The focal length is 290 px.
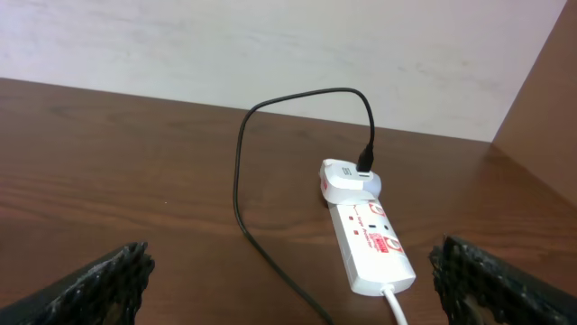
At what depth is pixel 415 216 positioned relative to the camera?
1.281 feet

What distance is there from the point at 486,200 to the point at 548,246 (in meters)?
0.093

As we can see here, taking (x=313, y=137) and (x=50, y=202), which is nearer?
(x=50, y=202)

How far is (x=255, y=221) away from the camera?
1.112 ft

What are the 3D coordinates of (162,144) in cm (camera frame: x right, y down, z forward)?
(-19.0, -2.5, 45.0)

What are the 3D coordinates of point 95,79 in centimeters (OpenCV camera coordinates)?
(-36.9, -15.6, 56.2)

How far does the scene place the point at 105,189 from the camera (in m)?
0.347

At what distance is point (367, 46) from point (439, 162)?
0.257 metres

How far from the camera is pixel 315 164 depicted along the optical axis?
0.464m

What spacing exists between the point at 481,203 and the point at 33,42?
80.4cm

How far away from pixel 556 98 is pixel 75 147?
81.5 centimetres

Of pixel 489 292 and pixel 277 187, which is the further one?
pixel 277 187

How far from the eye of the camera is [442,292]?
90 mm

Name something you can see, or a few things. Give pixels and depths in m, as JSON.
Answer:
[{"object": "pale wall", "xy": [270, 45], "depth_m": 0.550}, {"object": "socket", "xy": [370, 239], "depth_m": 0.300}, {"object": "round white plug", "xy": [350, 179], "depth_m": 0.341}]

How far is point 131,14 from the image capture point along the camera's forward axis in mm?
509

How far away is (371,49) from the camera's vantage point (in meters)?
0.565

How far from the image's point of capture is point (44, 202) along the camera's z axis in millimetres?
316

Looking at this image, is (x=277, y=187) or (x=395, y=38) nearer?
(x=277, y=187)
